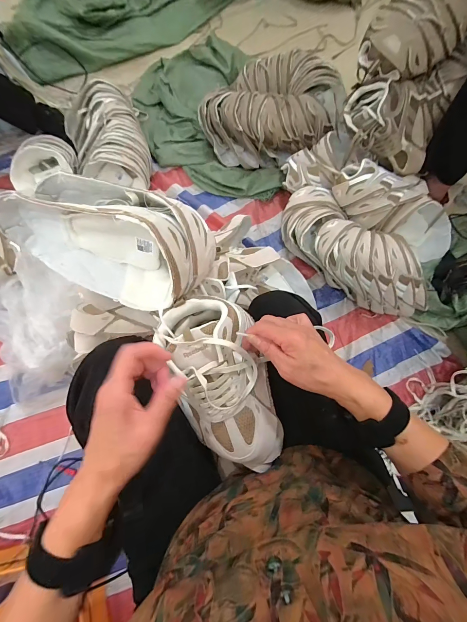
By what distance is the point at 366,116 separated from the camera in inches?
27.97

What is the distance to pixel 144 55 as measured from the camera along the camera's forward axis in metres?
1.159

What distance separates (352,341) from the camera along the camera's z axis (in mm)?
835

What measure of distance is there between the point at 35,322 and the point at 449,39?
111.4 cm

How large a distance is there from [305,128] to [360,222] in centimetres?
33.2

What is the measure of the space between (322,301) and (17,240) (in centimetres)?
72.4

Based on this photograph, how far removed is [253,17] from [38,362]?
1632mm

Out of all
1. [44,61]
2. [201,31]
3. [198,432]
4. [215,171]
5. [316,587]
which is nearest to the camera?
[316,587]

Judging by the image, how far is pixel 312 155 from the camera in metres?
0.832

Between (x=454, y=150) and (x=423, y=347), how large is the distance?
0.608 metres

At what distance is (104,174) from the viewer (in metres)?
0.885

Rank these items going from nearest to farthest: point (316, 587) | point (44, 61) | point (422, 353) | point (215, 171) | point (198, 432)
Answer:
point (316, 587)
point (198, 432)
point (422, 353)
point (215, 171)
point (44, 61)

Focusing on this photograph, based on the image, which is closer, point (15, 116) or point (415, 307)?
point (415, 307)

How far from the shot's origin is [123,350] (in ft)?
0.884

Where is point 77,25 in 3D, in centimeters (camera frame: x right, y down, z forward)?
(-63.9, -117.4, 115.2)

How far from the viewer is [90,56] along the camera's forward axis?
1.128 meters

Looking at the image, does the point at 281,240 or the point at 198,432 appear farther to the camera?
the point at 281,240

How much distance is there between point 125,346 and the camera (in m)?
0.272

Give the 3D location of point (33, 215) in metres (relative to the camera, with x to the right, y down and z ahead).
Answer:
(-0.268, -0.128, 0.376)

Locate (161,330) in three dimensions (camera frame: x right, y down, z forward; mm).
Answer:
(-102, 27, 396)

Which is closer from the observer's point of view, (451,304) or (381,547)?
(381,547)

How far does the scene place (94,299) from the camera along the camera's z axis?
44.2 centimetres

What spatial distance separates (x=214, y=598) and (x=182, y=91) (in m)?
1.328
